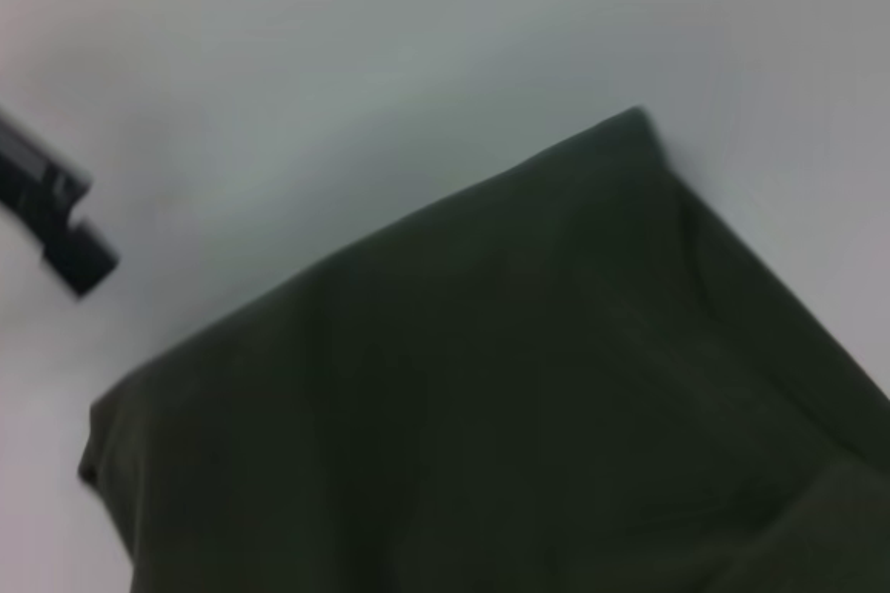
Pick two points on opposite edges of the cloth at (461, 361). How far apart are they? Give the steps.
True size ~ 24.6 cm
Opposite edges: (151, 361), (853, 361)
Apparent size = 853 - 151 = 702 px
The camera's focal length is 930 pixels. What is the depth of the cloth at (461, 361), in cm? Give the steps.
Distance from the camera = focal length * true size / apparent size = 930 * 24.6 / 702 = 32.6 cm
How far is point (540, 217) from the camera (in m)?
0.35
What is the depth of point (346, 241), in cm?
38.3
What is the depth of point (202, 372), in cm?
32.0
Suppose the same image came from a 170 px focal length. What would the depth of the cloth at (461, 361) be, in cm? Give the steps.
Distance from the camera = focal length * true size / apparent size = 170 * 24.6 / 702 = 6.0 cm
